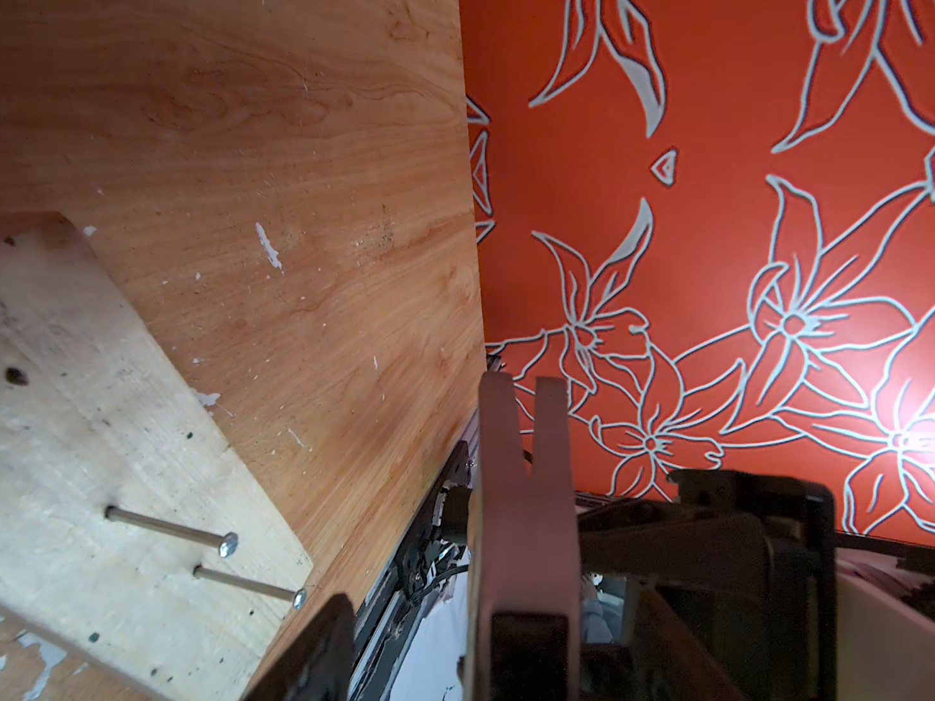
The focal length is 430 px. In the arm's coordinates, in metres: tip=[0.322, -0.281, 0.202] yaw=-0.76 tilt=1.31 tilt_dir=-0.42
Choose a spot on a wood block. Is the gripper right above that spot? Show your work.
Wood block: at (4, 460)
Going straight down, the gripper lands at: (53, 527)
Error right in the image: about -0.009 m
Error up in the image: about 0.024 m
Image right, in the arm's axes = (cos(yaw), sin(yaw)) = (cos(-0.76), sin(-0.76)) = (0.725, -0.689)
Image up, in the arm's axes = (-sin(yaw), cos(yaw)) = (0.689, 0.725)
Move = error right * image right + error up * image up = -0.009 * (0.725, -0.689) + 0.024 * (0.689, 0.725) = (0.010, 0.024) m
Target = tip + move = (0.322, -0.281) + (0.010, 0.024) = (0.332, -0.257) m
Length of the move = sqrt(0.010^2 + 0.024^2) = 0.026 m
Lined up (within 0.02 m)? 0.026 >= 0.02, so no
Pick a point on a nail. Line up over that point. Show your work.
Nail: at (225, 543)
Going straight down, the gripper lands at: (53, 527)
Error right in the image: about 0.015 m
Error up in the image: about -0.006 m
Image right, in the arm's axes = (cos(yaw), sin(yaw)) = (cos(-0.76), sin(-0.76)) = (0.725, -0.689)
Image up, in the arm's axes = (-sin(yaw), cos(yaw)) = (0.689, 0.725)
Move = error right * image right + error up * image up = 0.015 * (0.725, -0.689) + (-0.006) * (0.689, 0.725) = (0.007, -0.015) m
Target = tip + move = (0.322, -0.281) + (0.007, -0.015) = (0.329, -0.296) m
Length of the move = sqrt(0.007^2 + (-0.015)^2) = 0.017 m
Lined up before the move (within 0.02 m)? 0.017 < 0.02, so yes
